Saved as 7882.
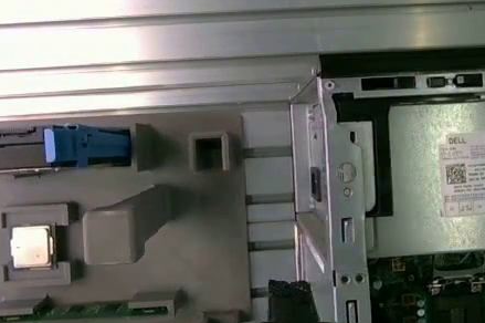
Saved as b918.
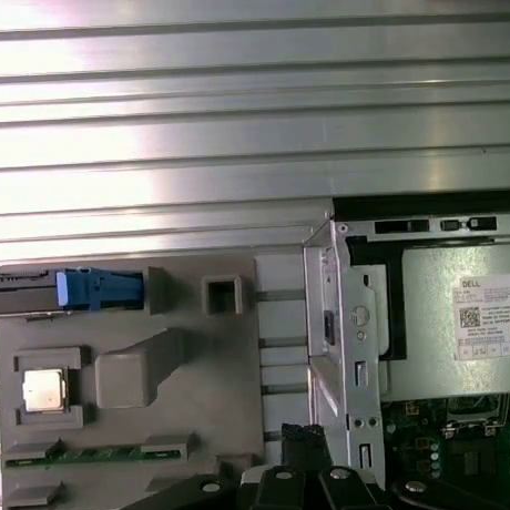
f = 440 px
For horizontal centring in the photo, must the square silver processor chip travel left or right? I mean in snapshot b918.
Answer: Right.
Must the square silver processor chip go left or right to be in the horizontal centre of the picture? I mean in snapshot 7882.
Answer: Right.
